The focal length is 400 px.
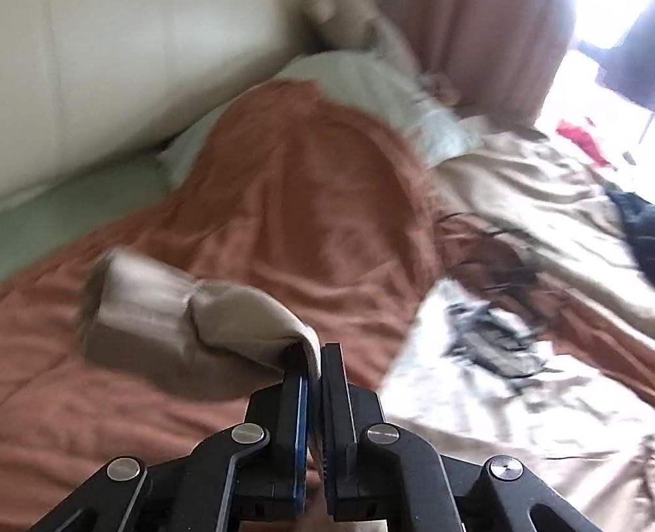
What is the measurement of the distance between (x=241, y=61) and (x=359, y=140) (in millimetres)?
299

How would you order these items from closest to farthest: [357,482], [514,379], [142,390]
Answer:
1. [357,482]
2. [142,390]
3. [514,379]

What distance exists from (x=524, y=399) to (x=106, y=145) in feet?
2.34

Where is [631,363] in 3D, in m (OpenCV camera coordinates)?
(0.604, 0.198, 0.600)

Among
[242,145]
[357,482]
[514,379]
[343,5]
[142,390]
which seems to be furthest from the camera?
[343,5]

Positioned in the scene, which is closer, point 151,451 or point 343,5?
point 151,451

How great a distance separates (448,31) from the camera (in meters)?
1.13

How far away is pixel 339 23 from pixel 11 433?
0.95m

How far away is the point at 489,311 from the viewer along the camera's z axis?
23.58 inches

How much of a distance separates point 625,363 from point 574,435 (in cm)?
26.6

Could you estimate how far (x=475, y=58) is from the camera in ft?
3.74

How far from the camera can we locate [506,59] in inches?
42.79

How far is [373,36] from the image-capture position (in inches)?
32.51

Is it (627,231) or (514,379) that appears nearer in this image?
(514,379)

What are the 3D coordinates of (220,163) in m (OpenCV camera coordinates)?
(-0.160, -0.153, 0.568)

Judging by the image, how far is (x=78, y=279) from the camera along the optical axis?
379 mm

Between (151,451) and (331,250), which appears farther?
(331,250)

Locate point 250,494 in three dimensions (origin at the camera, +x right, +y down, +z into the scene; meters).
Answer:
(-0.014, 0.042, 0.064)

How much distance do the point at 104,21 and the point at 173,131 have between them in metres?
0.27

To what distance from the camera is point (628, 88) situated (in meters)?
1.20

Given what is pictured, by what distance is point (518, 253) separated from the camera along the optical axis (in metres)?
0.69

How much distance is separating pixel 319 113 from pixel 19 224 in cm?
50.6

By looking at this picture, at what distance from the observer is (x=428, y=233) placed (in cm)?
67.0
